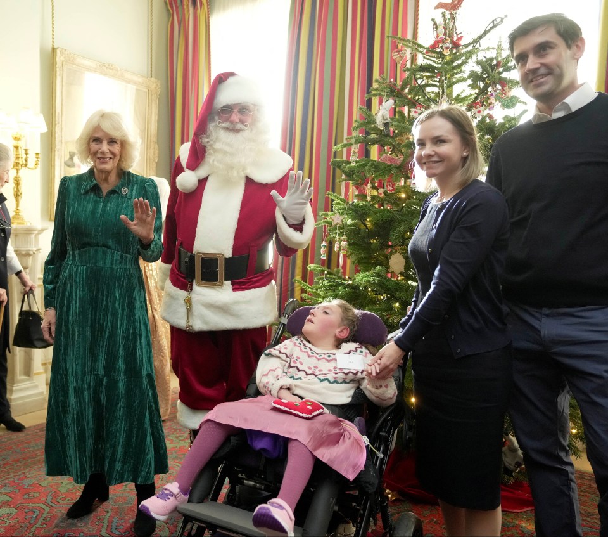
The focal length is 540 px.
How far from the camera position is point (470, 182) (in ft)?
5.54

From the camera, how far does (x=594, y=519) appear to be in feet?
8.09

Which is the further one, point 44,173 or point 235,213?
point 44,173

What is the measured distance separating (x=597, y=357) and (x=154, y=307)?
2751 millimetres

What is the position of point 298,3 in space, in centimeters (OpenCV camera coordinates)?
(-4, -214, 434)

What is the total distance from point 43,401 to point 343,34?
3561 mm

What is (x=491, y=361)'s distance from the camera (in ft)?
5.38

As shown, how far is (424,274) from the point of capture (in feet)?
5.87

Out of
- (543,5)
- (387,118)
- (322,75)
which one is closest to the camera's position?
(387,118)

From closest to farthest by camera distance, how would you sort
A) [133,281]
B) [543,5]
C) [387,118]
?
1. [133,281]
2. [387,118]
3. [543,5]

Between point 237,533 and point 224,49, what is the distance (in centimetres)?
450

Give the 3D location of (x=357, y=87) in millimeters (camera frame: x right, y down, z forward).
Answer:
(408, -1379, 4086)

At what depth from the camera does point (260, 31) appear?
4797 millimetres

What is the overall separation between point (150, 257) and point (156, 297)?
5.07ft

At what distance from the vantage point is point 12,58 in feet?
12.6

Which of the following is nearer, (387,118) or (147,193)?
(147,193)

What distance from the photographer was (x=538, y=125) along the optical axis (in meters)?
1.75

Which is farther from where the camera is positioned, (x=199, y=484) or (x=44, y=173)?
(x=44, y=173)

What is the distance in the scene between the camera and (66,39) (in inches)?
177

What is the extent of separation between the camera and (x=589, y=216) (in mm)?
1635

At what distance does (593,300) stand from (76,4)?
467 centimetres

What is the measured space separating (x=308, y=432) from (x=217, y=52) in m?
4.31

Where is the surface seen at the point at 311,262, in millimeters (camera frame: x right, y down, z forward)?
(59, -46, 4320)
